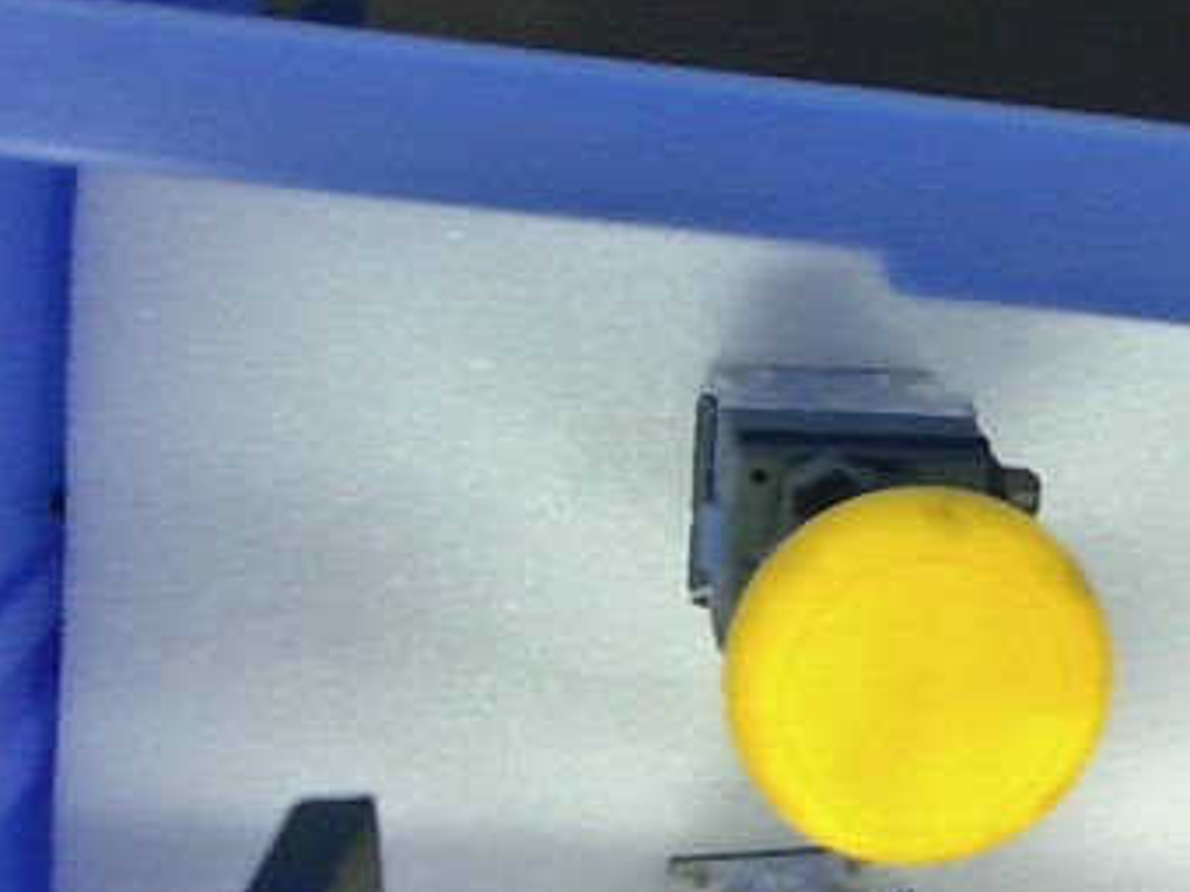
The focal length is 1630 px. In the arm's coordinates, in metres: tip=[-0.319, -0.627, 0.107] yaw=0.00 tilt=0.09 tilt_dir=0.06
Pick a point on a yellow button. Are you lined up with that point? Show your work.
Yellow button: at (918, 645)
Spot straight below the gripper: (846, 827)
Error right in the image: about 0.008 m
Error up in the image: about 0.018 m
Image right, in the arm's axes = (cos(yaw), sin(yaw)) = (cos(0.00), sin(0.00)) = (1.000, 0.000)
Image up, in the arm's axes = (-sin(yaw), cos(yaw)) = (0.000, 1.000)
Move = error right * image right + error up * image up = 0.008 * (1.000, 0.000) + 0.018 * (0.000, 1.000) = (0.008, 0.018) m
Goal = tip + move = (-0.319, -0.627) + (0.008, 0.018) = (-0.311, -0.609) m
Length of the move = sqrt(0.008^2 + 0.018^2) = 0.01970 m
Lined up (within 0.02 m)? 0.01970 < 0.02, so yes
